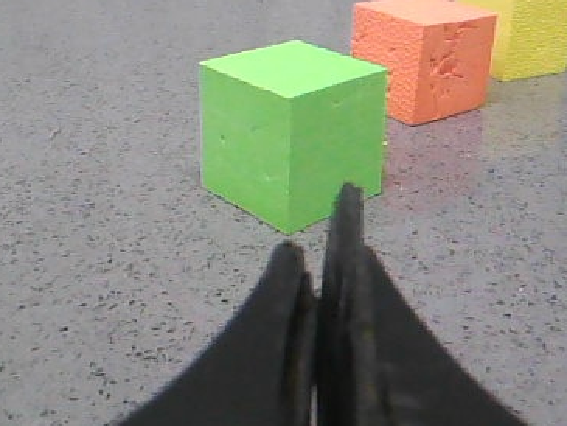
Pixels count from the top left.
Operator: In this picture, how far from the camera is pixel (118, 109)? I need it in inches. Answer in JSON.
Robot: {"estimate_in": 17.7}
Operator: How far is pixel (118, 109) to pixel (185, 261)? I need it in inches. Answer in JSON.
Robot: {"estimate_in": 6.9}
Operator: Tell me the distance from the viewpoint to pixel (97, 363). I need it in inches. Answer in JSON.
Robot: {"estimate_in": 10.0}
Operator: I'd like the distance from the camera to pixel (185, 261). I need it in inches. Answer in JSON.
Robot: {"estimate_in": 12.0}
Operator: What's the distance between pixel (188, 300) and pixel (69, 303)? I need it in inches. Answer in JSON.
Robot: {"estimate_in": 1.6}
